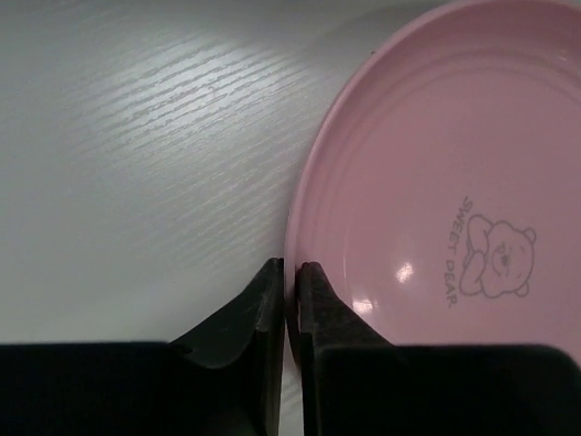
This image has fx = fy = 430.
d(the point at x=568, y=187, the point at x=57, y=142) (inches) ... 7.6
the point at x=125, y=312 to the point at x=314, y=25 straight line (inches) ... 5.0
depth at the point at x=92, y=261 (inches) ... 5.9
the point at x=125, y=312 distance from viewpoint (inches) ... 5.9
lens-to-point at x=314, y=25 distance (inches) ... 6.5
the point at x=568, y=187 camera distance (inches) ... 6.7
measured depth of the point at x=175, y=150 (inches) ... 6.1
